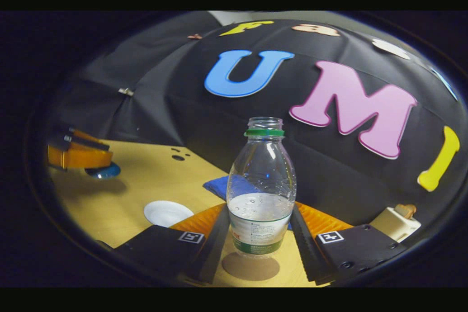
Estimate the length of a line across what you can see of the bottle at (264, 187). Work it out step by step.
True size ≈ 5.8 cm
Endpoints: (227, 184), (295, 191)
Size in pixels = √((295 − 227)² + (191 − 184)²) = 68 px
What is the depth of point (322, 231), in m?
0.088
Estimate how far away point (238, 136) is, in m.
0.640
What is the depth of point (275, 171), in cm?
11.4
